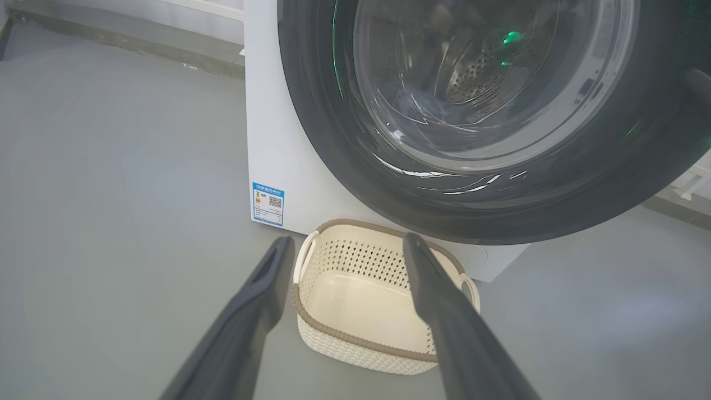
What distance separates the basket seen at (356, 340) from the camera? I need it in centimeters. Approximately 36.4 centimeters.
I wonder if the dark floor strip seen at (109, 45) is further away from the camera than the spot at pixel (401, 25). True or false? True.
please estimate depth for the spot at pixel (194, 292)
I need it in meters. Approximately 0.488 meters.
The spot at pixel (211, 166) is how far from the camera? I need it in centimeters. Approximately 73.2 centimeters.
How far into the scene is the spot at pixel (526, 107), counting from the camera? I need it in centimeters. Approximately 40.0 centimeters.
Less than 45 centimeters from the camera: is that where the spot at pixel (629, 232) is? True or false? False.
